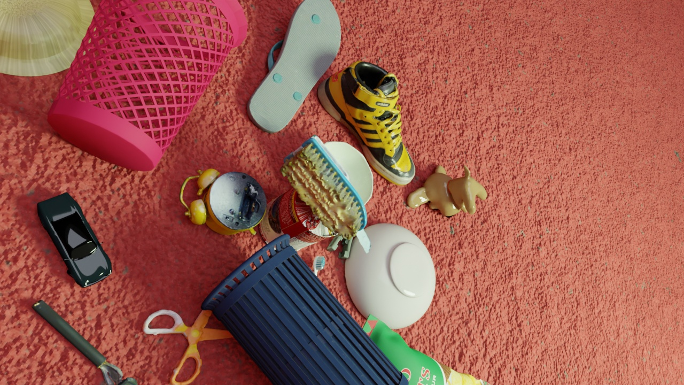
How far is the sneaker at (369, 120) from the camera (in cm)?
84.4
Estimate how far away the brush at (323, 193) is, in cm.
63.8
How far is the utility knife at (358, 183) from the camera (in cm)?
73.3
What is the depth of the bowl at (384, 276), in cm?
80.3
